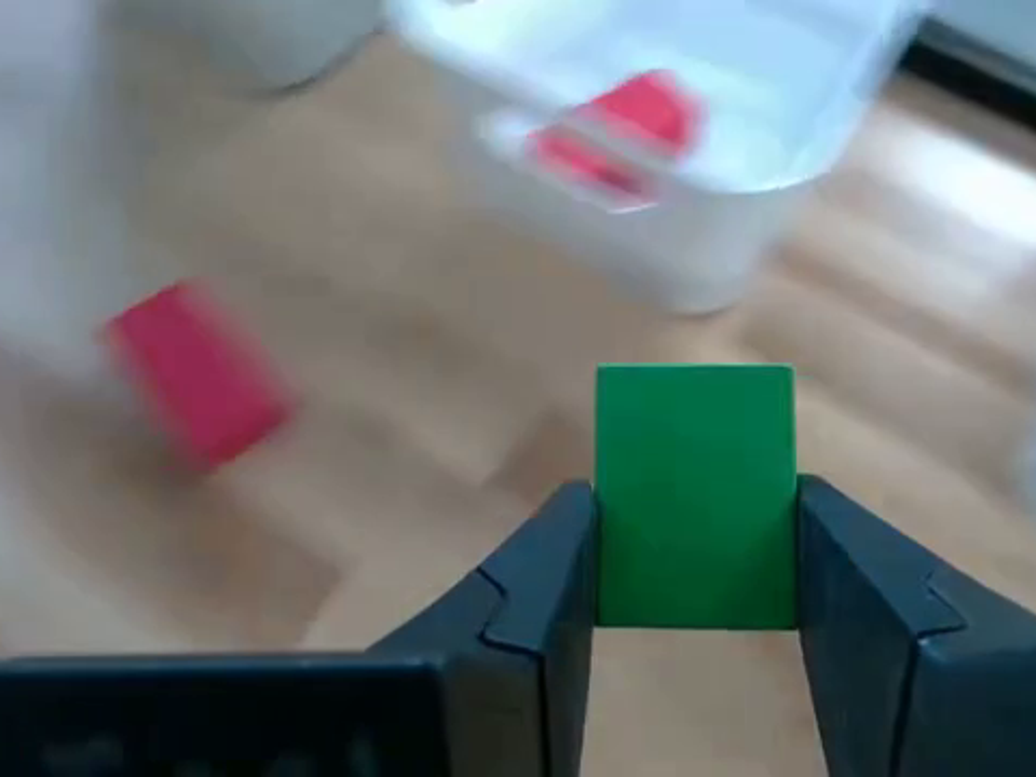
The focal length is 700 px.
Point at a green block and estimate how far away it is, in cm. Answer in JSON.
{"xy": [696, 419], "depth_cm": 10.1}
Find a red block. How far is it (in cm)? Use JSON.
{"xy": [206, 380], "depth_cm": 23.0}
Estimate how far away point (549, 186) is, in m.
0.254
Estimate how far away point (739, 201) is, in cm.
20.0
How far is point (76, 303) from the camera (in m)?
0.254
